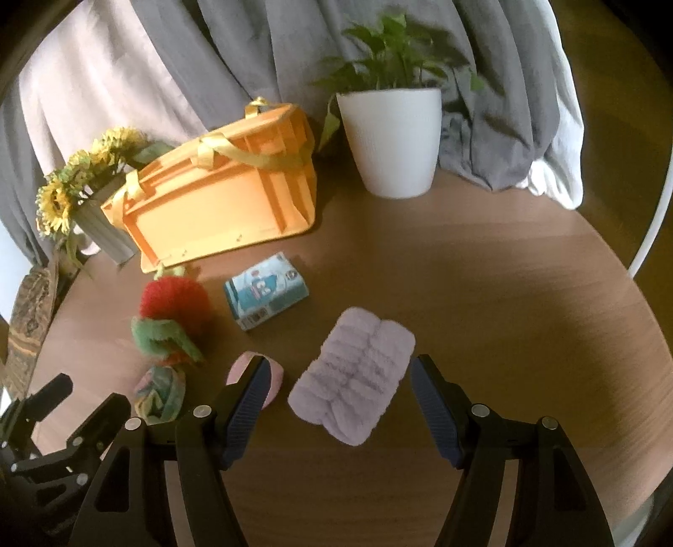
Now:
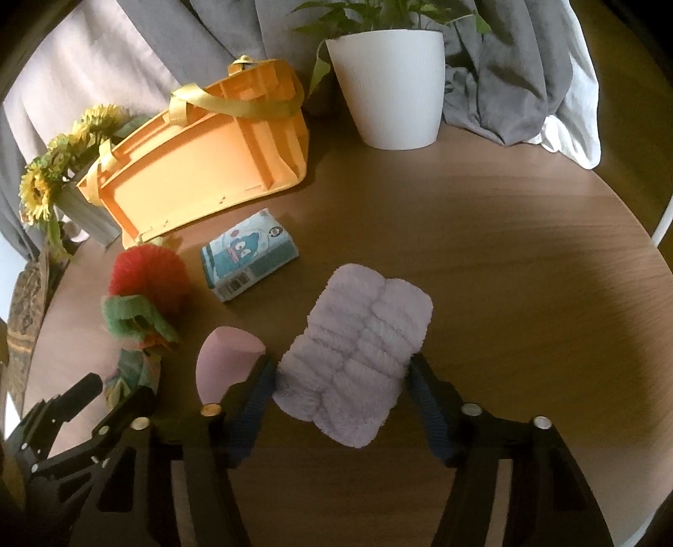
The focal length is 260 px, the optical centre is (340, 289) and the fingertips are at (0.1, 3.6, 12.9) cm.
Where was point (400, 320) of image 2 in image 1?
[390, 350]
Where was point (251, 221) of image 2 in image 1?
[269, 264]
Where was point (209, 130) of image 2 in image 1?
[232, 175]
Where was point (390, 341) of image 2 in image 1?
[383, 365]
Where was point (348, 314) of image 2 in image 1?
[352, 345]
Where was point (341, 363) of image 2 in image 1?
[345, 381]
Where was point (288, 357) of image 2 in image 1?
[305, 375]
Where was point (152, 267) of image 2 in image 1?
[182, 297]
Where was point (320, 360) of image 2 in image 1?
[330, 378]
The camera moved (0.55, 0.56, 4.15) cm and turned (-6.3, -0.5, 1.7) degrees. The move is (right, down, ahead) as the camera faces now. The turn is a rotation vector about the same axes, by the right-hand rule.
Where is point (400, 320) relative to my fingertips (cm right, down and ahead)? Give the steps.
Same point in image 1: (390, 350)
Lens distortion: small
With the camera's turn undone = (390, 350) rotated by (6.3, 0.5, -1.7) degrees = (393, 319)
Shift in x = 393 - 400 = -7 px, too small to triangulate
Depth by eye: about 11.4 cm
Right of the camera = (x - centre x) * depth / focal length = (400 - 340) * 11.4 / 260 = 2.6 cm
Down from the camera = (y - centre y) * depth / focal length = (320 - 289) * 11.4 / 260 = 1.4 cm
Offset = (right, down, depth) - fingertips = (2.6, 1.4, 11.4) - (0.1, 3.6, 12.9) = (2.5, -2.2, -1.5) cm
Between the fingers? no
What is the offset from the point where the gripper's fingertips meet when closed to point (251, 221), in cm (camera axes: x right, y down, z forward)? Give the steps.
Same point in image 1: (269, 264)
Lens distortion: too large to triangulate
Depth by eye: about 19.8 cm
Right of the camera: about -7.3 cm
Down from the camera: about -5.5 cm
Offset = (right, down, depth) - fingertips = (-7.3, -5.5, 19.8) - (0.1, 3.6, 12.9) = (-7.4, -9.1, 6.9) cm
Between the fingers? no
